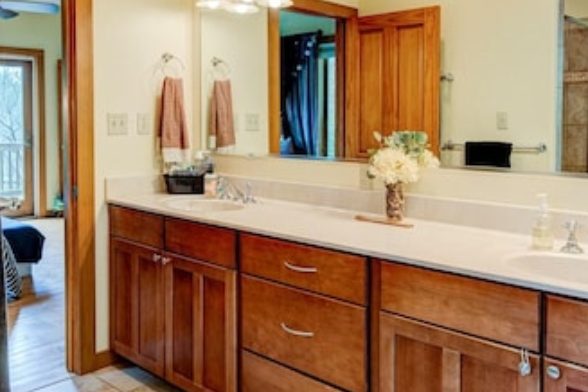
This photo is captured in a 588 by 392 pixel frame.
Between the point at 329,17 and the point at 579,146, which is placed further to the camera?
the point at 329,17

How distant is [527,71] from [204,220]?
138 cm

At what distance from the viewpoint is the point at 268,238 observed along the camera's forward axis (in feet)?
6.82

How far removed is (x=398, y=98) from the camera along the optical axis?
2.35m

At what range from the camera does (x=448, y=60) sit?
2173 millimetres

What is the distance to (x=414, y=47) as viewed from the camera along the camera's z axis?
89.4 inches

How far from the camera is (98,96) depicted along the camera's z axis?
2777 millimetres

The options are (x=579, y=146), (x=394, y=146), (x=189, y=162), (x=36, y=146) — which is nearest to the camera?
(x=579, y=146)

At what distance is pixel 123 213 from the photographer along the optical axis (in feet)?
9.08

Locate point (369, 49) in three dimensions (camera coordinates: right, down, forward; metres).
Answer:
(0.34, -0.66, 2.43)

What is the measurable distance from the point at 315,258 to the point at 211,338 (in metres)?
0.71

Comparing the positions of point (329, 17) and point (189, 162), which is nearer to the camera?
point (329, 17)

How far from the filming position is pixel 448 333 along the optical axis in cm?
162

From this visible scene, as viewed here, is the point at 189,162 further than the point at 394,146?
Yes

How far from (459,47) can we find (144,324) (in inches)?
74.5

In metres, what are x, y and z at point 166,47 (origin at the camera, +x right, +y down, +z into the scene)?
(-0.72, -0.84, 3.03)

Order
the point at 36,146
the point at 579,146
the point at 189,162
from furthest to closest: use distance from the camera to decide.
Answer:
1. the point at 36,146
2. the point at 189,162
3. the point at 579,146

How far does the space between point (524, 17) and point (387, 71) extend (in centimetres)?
59

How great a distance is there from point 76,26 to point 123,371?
1.76 m

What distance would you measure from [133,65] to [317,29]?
3.34 feet

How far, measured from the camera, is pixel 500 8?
79.4 inches

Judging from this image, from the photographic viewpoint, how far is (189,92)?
3.16m

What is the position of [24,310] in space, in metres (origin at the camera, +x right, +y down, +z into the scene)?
(-1.81, 0.75, 3.77)
